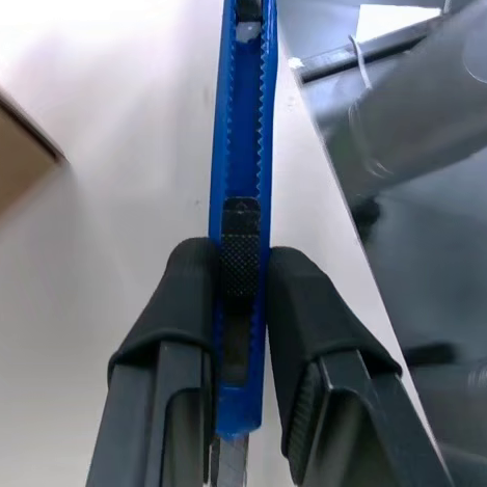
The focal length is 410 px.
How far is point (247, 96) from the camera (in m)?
0.103
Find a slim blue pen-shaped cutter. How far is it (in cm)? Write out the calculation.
Pixel: (239, 212)
Opposite edges: (210, 212), (269, 214)
Span in the image = sqrt((269 - 210)^2 + (214 - 212)^2) = 59 px
True span: about 1.4 cm
Distance from the camera = focal length * true span / span in the image = 410 * 1.4 / 59 = 9.7 cm
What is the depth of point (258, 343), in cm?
8.9
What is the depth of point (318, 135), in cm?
14.1
